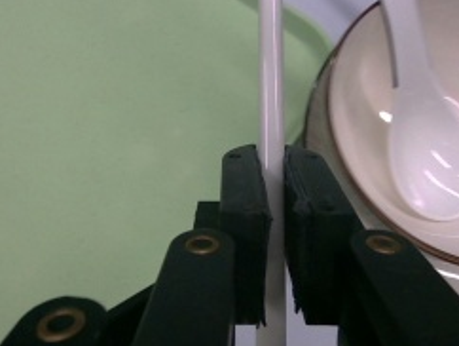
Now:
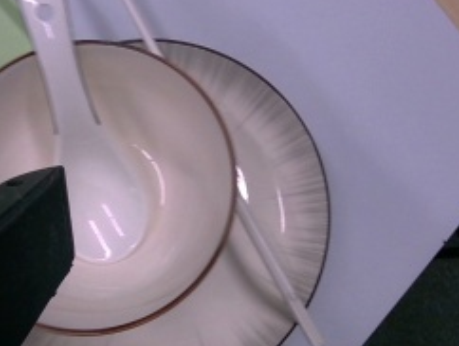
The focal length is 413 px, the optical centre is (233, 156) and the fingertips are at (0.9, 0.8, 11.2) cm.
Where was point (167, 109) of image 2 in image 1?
out of view
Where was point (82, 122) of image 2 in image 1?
[418, 70]
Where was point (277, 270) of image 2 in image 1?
out of view
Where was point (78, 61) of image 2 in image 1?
[418, 4]
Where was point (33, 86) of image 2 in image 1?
[375, 39]
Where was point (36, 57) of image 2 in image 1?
[382, 6]
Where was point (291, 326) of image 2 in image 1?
out of view
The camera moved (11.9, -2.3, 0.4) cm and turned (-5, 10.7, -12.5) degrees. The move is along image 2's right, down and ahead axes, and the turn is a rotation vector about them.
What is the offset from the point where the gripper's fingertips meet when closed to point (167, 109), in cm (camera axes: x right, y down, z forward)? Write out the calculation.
In image 1: out of view, so can't triangulate
Depth by eye ≈ 19.7 cm
Right of the camera = (x - centre x) × depth / focal length = (167 - 233) × 19.7 / 413 = -3.1 cm
Down from the camera = (y - centre y) × depth / focal length = (109 - 156) × 19.7 / 413 = -2.2 cm
From the fingertips = (right, down, depth) - fingertips = (-3.1, -2.2, 19.7) - (0.9, 0.8, 11.2) = (-4.0, -3.0, 8.5) cm
Between the fingers? no
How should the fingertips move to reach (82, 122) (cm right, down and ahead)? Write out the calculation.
In image 1: (418, 70)
Lens distortion: small
Without the rotation = (418, 70) rotated by (5, -10.7, 12.5) degrees = (351, 71)
Parallax in x = 351 - 82 = 269 px
Pixels from centre = 351 - 233 = 118 px
Depth = (focal length × move right - pixels from centre × move ahead) / parallax = (413 × 11.9 - 118 × 0.4) / 269 = (4914.7 - 47.2) / 269 = 4867.5 / 269 = 18.1 cm
Right of the camera = (x - centre x) × depth / focal length = (82 - 233) × 18.1 / 413 = -6.6 cm
Down from the camera = (y - centre y) × depth / focal length = (122 - 156) × 18.1 / 413 = -1.5 cm
From the fingertips = (right, down, depth) - fingertips = (-6.6, -1.5, 18.1) - (0.9, 0.8, 11.2) = (-7.5, -2.3, 6.9) cm
Between the fingers? no
